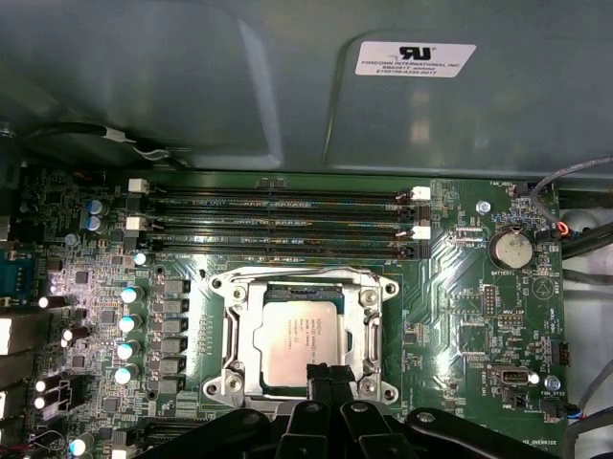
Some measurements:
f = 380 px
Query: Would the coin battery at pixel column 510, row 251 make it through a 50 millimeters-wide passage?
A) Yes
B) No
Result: A
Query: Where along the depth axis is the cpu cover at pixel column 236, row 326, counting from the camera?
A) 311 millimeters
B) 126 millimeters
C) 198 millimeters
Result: C
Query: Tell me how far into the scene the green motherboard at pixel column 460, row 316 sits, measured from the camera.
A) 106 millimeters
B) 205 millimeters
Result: B
